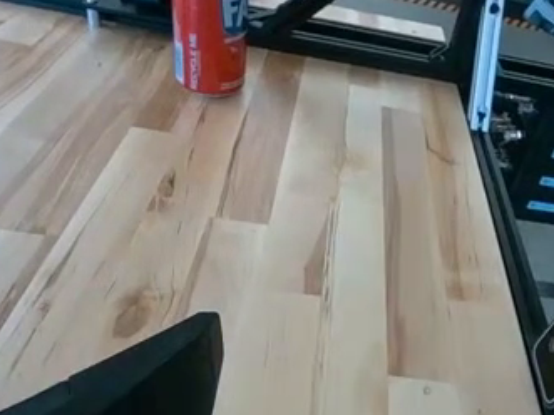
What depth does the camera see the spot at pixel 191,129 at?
51 centimeters.

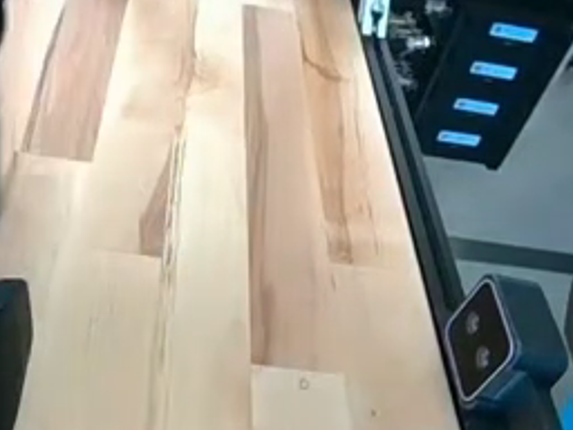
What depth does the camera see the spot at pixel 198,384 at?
32 centimeters.

